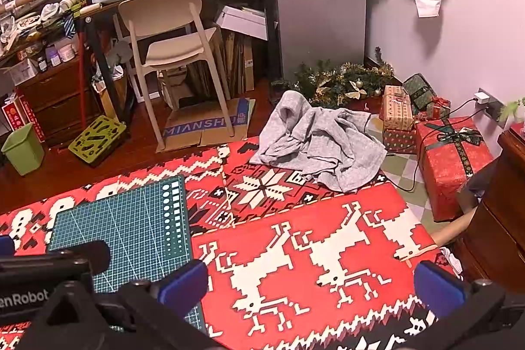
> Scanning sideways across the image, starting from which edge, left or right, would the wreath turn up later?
left
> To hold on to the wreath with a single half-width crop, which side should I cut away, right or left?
left
